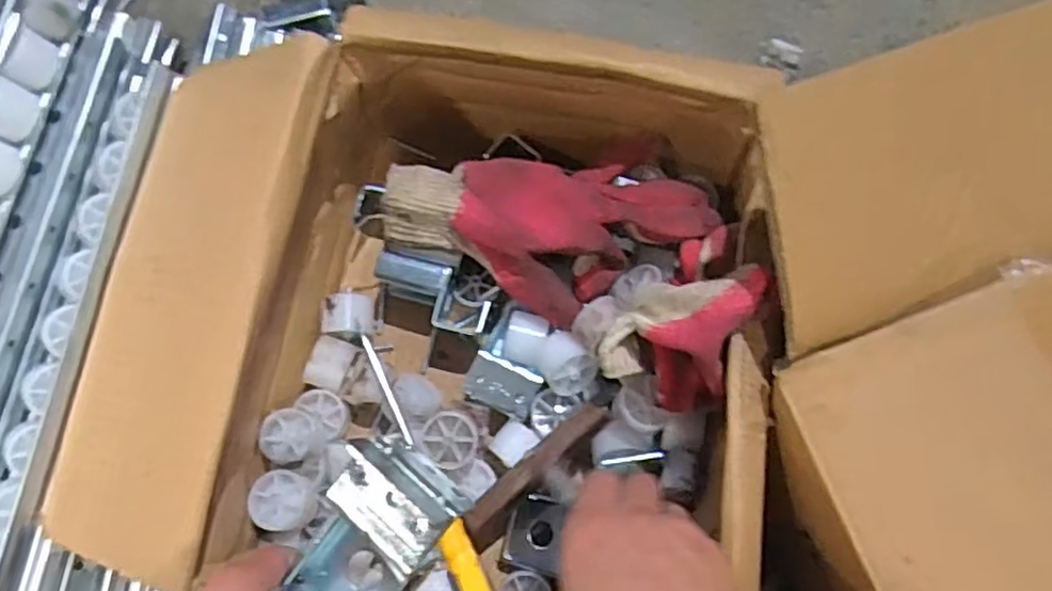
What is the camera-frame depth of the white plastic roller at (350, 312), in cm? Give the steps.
Edge pixels: (320, 324), (380, 324)
Physical span parallel to the image plane ≈ 4.1 cm
Span in pixels = 380 - 320 = 60 px
Focal length ≈ 710 px
Depth = focal length · physical span / span in pixels = 710 · 4.1 / 60 = 48.5 cm
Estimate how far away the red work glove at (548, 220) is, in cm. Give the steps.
Edge pixels: (382, 203), (722, 224)
Physical span parallel to the image plane ≈ 21.4 cm
Span in pixels = √((722 - 382)² + (224 - 203)²) = 341 px
Depth = focal length · physical span / span in pixels = 710 · 21.4 / 341 = 44.6 cm
